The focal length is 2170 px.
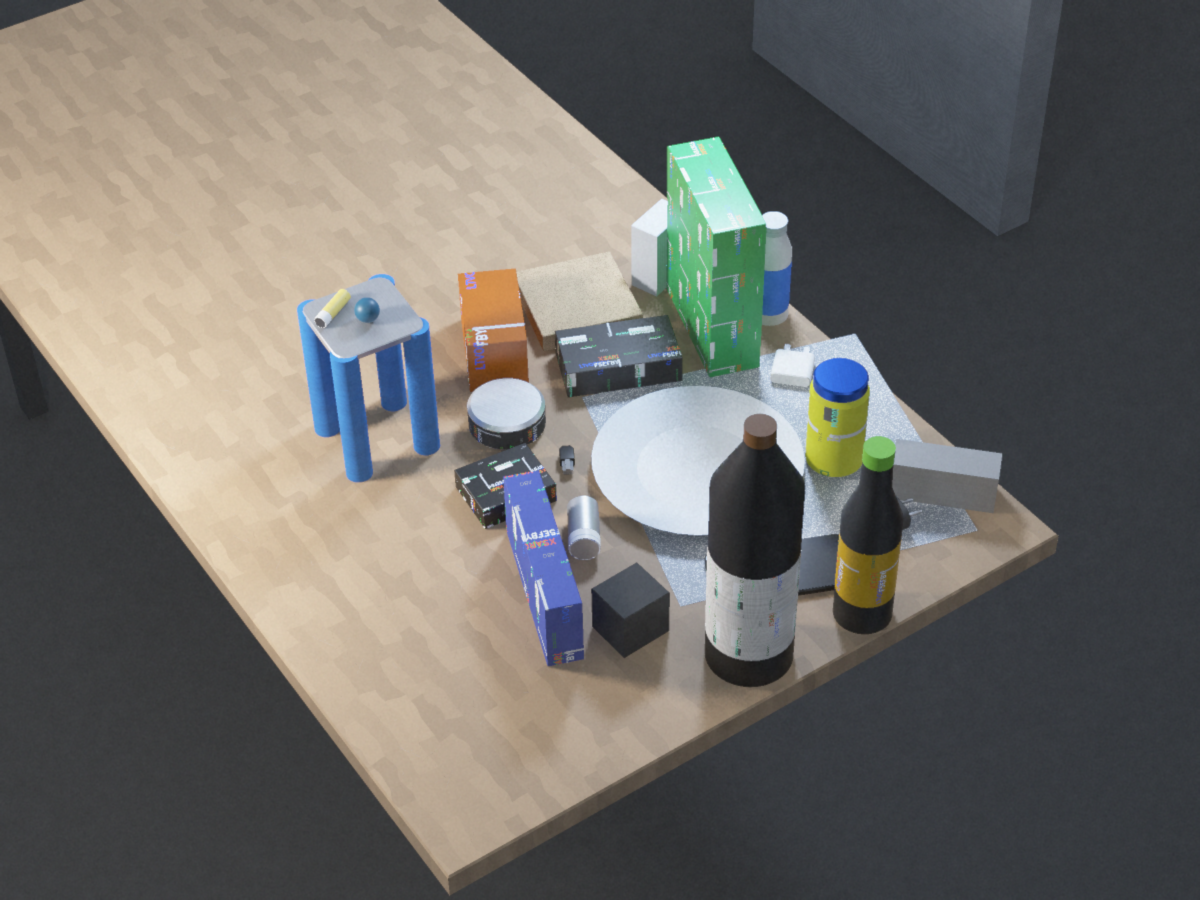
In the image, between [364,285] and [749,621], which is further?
[364,285]

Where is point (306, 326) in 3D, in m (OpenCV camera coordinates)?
(-0.306, -0.129, 2.267)

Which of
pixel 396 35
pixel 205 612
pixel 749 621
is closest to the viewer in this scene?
pixel 749 621

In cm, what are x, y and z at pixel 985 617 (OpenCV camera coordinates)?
(59.2, 25.7, 333.9)

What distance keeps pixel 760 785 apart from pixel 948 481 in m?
0.974

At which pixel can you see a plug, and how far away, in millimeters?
(567, 459), 2331 millimeters

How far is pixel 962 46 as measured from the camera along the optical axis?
3854 millimetres

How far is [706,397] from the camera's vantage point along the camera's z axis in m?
2.392

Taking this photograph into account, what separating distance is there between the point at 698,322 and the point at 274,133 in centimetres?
68.5

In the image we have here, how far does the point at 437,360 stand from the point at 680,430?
299 millimetres

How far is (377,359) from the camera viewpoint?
92.93 inches

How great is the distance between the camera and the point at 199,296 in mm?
2553

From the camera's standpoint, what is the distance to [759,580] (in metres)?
2.009

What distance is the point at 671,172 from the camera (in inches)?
95.01

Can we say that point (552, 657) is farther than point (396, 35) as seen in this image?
No

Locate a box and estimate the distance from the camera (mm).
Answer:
[575, 296], 2506 mm

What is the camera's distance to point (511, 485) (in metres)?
2.202

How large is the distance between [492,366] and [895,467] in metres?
0.462

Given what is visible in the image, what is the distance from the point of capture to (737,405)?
7.818ft
